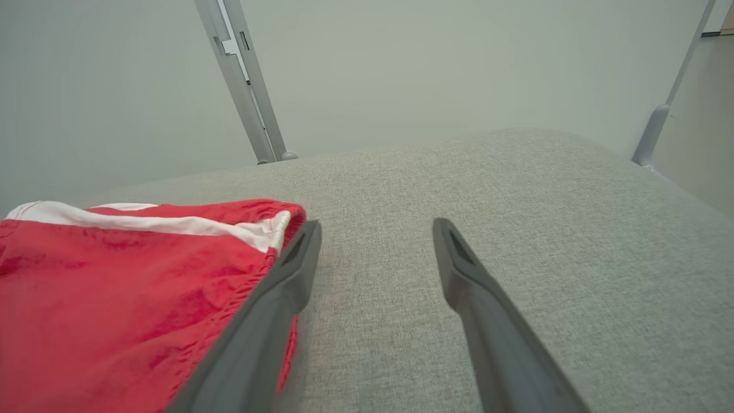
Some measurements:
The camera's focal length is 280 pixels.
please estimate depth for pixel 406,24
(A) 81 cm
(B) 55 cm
B
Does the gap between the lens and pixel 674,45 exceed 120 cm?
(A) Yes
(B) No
B
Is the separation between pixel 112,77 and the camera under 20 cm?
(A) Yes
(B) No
B
